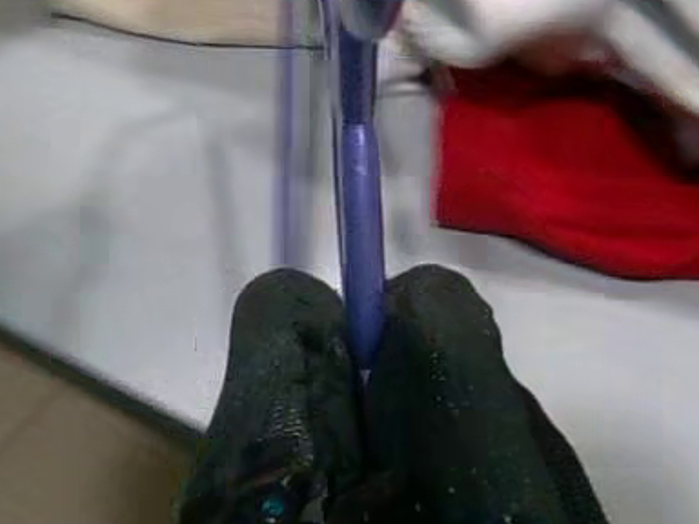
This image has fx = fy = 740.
**Along the viewing direction, how far away is the spot at [104, 57]?**
~30.8 centimeters

**Is the spot at [352, 408] at a shallower depth than the spot at [658, 99]?**
Yes

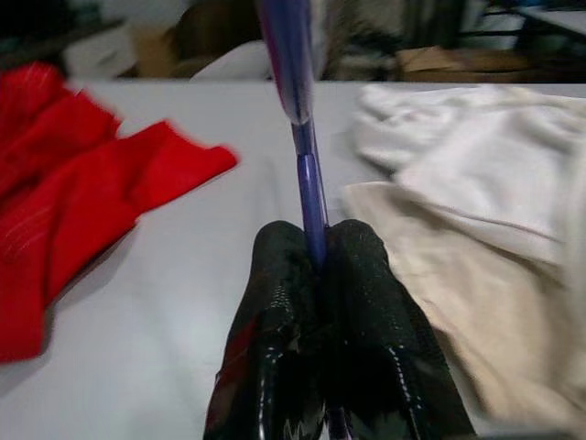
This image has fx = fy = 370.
**Along the viewing direction, how far away is the spot at [390, 173]?**
~34.3 centimeters

**Is the spot at [257, 272] at a shallower depth than the spot at [565, 399]?**
Yes

